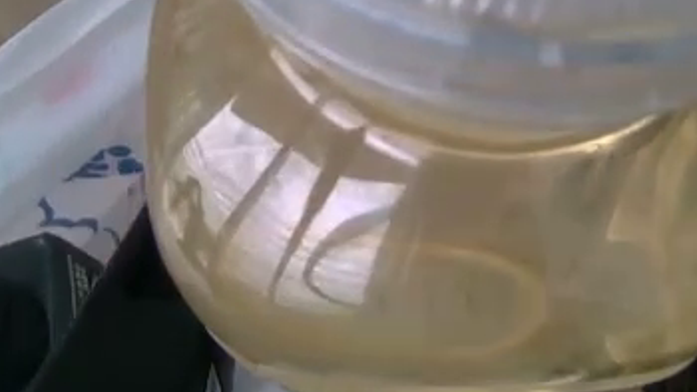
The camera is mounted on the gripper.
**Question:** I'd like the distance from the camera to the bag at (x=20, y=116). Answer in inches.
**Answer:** 7.6 in

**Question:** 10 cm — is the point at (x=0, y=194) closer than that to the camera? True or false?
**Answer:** False

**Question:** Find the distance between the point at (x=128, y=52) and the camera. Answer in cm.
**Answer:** 20.6 cm

